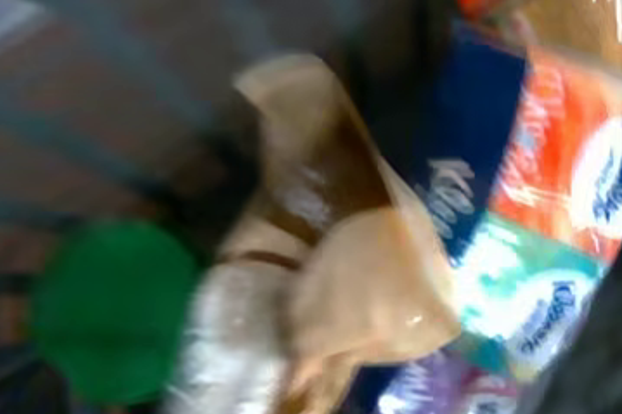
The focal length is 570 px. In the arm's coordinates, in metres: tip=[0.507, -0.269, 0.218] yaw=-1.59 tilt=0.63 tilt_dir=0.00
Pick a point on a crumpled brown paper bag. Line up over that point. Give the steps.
Crumpled brown paper bag: pixel (342, 253)
Where the gripper would land: (378, 351)
Offset right in the image ≈ -0.012 m
Offset up in the image ≈ 0.028 m
Image right, in the arm's axes = (cos(yaw), sin(yaw)) = (cos(-1.59), sin(-1.59)) = (-0.019, -1.000)
Image up, in the arm's axes = (-sin(yaw), cos(yaw)) = (1.000, -0.019)
Move = offset right × image right + offset up × image up = -0.012 × (-0.019, -1.000) + 0.028 × (1.000, -0.019) = (0.028, 0.011) m
New position = tip + move = (0.507, -0.269) + (0.028, 0.011) = (0.535, -0.258) m
Length of the move = √(0.028² + 0.011²) = 0.030 m
Lined up already (within 0.02 m)? 0.030 ≥ 0.02, so no
